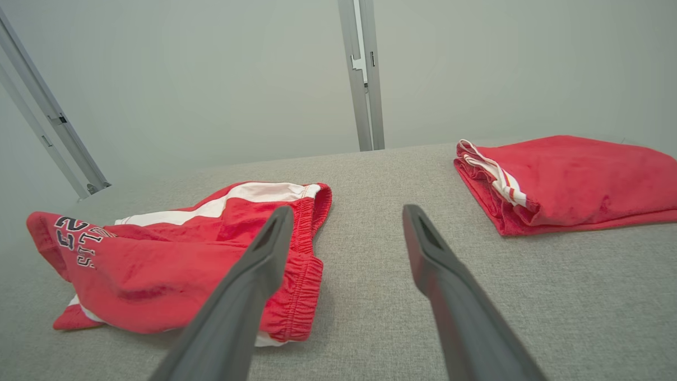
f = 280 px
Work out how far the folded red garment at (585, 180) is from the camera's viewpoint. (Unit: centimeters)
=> Approximately 26.7 centimeters
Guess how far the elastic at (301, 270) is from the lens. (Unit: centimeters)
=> Approximately 20.0 centimeters
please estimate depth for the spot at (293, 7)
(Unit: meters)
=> Approximately 0.657 meters
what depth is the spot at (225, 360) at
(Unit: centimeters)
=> Approximately 5.6 centimeters
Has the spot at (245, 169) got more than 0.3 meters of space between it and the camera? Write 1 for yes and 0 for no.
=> 1
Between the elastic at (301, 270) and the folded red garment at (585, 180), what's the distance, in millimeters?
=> Approximately 286 millimeters
